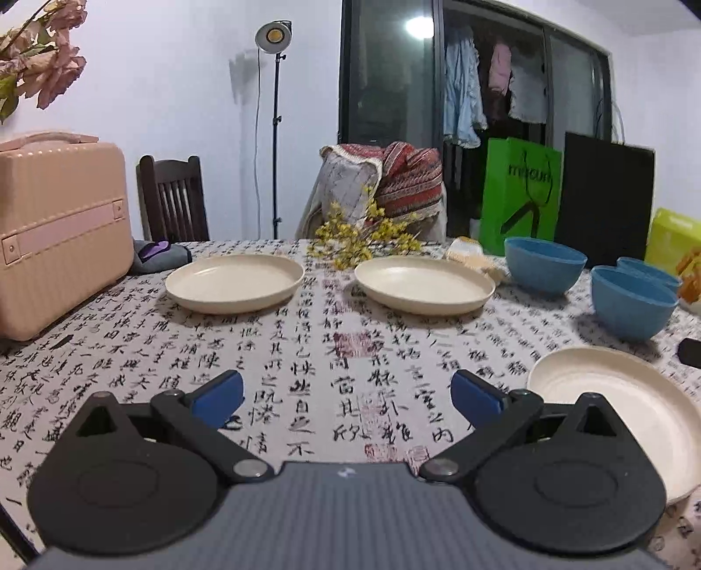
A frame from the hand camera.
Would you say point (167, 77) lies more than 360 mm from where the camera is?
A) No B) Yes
B

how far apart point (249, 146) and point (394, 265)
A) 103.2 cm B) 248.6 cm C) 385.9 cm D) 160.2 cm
D

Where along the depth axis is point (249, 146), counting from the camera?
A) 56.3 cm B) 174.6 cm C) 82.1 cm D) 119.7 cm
B

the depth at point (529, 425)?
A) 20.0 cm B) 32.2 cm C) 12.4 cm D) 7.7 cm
D

